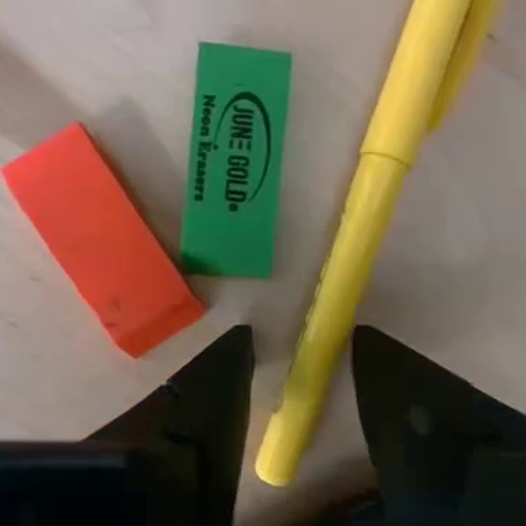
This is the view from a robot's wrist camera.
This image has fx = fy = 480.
Question: What is the maximum extent of the green eraser near (233, 178)? (in cm) Number only.
Answer: 4.6

Question: I want to know how far the yellow pencil near (358, 250) is from the camera. (in cm) Number only.
Answer: 9.7

Question: is the green eraser near (233, 178) over 3.9 centimetres wide
Answer yes or no.
Answer: no

Question: Distance, the orange-red eraser near (100, 238) to the green eraser near (233, 178)? (in cm) Number only.
Answer: 2.9

Question: Could you estimate how far the orange-red eraser near (100, 238) is from the camera? (in cm) Number only.
Answer: 9.3

